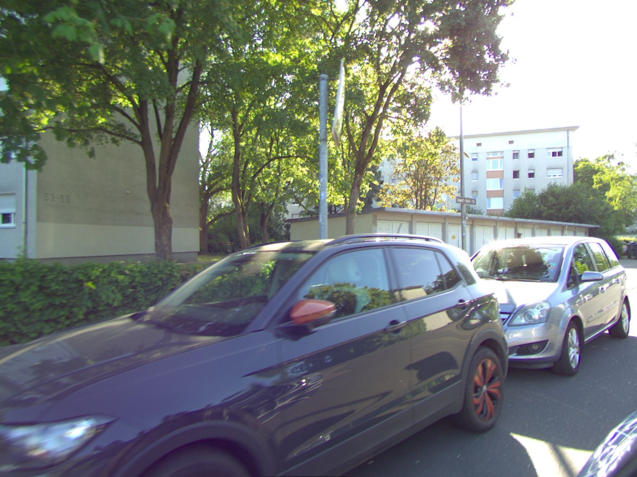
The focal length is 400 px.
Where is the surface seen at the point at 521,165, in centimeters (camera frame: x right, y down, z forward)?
(2792, -966, 5528)

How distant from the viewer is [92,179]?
17.3 metres

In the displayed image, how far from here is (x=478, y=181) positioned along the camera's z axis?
56891 mm

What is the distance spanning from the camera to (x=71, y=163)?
16.2 m

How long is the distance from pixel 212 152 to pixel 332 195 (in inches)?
393

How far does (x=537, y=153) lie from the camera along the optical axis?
179 feet

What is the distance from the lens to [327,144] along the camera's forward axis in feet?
18.3

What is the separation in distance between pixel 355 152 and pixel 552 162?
52.7 metres

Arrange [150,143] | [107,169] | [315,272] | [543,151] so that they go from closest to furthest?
1. [315,272]
2. [150,143]
3. [107,169]
4. [543,151]

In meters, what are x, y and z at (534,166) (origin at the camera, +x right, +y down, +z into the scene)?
(29.39, -9.49, 54.83)

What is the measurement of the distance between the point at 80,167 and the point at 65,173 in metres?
0.80

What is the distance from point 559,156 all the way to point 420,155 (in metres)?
49.9

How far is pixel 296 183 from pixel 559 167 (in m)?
42.4

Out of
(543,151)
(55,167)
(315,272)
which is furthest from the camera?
(543,151)

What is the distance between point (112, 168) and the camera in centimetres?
1836

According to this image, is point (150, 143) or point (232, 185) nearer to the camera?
point (150, 143)

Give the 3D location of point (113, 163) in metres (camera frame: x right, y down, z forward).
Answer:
(-9.72, -3.43, 18.36)

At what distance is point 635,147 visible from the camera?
2170 inches

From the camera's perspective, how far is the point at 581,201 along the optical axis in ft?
120

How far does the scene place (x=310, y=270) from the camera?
3288 mm

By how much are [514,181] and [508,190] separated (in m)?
1.53

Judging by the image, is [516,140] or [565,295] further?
[516,140]
